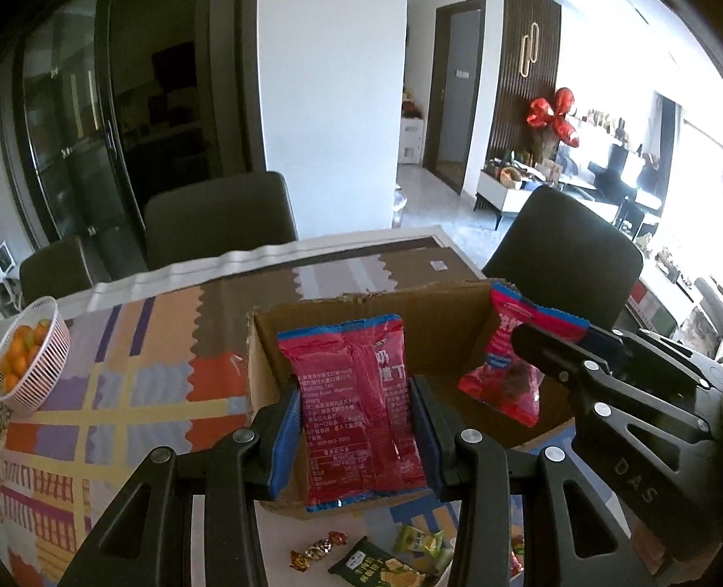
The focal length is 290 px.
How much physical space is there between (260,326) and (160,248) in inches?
21.45

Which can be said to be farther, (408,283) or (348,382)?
(408,283)

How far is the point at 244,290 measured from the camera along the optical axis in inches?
17.84

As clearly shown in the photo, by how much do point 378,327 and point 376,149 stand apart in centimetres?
127.1

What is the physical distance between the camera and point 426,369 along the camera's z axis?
0.326m

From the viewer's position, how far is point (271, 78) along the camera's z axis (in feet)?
2.815

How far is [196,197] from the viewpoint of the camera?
1.843 feet

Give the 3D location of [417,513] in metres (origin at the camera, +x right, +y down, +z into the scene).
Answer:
(0.057, 0.216, 0.220)

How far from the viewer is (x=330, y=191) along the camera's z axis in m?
1.281

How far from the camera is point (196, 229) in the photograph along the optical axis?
1.896ft

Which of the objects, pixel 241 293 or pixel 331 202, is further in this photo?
pixel 331 202

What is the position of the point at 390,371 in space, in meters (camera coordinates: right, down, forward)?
(0.012, 0.031, 0.113)

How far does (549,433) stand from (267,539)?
26.4 cm

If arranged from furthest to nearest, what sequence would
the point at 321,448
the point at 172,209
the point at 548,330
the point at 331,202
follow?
the point at 331,202 → the point at 172,209 → the point at 548,330 → the point at 321,448

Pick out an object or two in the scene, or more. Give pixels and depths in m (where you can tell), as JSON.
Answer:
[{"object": "flat red snack packet", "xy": [355, 407], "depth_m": 0.107}, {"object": "open cardboard box", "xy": [434, 313], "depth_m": 0.256}, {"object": "green cracker packet", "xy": [384, 572]}]

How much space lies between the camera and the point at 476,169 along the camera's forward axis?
228.2cm

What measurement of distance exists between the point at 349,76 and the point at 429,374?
1.166 metres

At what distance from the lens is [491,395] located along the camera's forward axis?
148 millimetres
